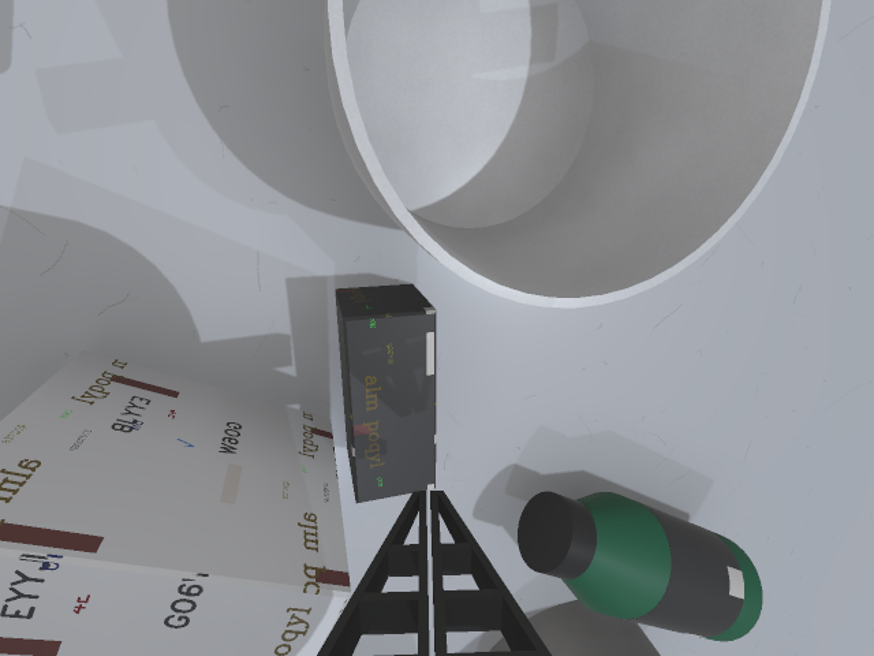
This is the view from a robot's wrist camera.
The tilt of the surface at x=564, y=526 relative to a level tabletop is 90 degrees.
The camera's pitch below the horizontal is 65 degrees.
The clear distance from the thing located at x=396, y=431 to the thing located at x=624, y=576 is 58 millimeters.
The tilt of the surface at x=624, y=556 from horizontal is 39 degrees.
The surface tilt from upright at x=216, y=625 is 90 degrees.
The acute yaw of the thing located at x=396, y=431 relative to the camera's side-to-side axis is 90 degrees.
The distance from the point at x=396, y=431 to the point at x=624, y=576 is 109 millimeters.
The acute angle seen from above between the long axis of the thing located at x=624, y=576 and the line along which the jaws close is 31 degrees.
